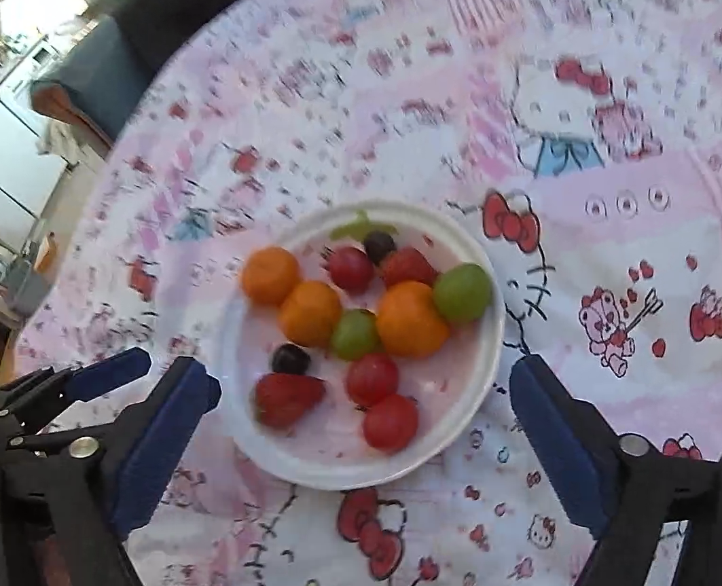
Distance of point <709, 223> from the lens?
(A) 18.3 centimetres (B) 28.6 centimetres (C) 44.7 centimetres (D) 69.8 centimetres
A
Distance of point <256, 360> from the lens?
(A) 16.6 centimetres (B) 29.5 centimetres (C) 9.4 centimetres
B
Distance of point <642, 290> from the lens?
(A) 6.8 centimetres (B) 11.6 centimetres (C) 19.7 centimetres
C
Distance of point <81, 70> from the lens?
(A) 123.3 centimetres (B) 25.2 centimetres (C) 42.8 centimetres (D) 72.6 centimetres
C
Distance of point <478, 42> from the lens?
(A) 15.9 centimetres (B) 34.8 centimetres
B
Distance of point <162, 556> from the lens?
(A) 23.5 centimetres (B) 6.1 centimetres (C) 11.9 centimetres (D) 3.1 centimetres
A
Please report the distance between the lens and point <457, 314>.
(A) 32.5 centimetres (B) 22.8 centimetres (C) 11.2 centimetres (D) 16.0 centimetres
B
